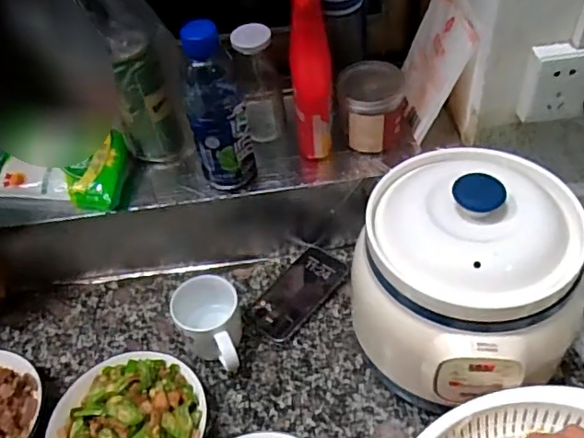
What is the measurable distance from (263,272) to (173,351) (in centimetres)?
16.1

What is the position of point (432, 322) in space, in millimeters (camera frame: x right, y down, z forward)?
(132, 97, 524)

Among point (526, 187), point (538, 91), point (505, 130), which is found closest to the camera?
point (526, 187)

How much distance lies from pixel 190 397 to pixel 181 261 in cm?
22.8

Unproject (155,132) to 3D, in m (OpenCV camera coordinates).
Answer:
(-0.174, -0.109, 0.709)

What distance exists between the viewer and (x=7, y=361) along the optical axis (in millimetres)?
680

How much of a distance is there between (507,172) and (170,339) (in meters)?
0.450

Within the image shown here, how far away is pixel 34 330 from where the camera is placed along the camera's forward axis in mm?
741

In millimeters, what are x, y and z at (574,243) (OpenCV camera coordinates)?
(263, 23, 521)

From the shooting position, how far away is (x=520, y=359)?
50.8cm

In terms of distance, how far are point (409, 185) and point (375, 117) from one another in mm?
150

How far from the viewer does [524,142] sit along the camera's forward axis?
68.8 centimetres

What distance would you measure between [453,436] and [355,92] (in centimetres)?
39.7

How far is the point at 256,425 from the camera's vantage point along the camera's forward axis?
0.632 metres

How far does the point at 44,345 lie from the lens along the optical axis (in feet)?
2.378

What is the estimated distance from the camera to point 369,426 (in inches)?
24.41

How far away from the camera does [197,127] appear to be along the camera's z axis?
0.661 metres

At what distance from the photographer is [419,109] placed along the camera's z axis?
2.349 feet

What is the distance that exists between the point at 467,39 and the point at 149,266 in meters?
0.517

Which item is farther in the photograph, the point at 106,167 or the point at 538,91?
the point at 106,167

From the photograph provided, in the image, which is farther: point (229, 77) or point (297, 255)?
point (297, 255)

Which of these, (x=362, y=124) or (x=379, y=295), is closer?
(x=379, y=295)

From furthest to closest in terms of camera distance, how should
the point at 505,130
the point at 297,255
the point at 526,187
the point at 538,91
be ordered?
the point at 297,255, the point at 505,130, the point at 538,91, the point at 526,187
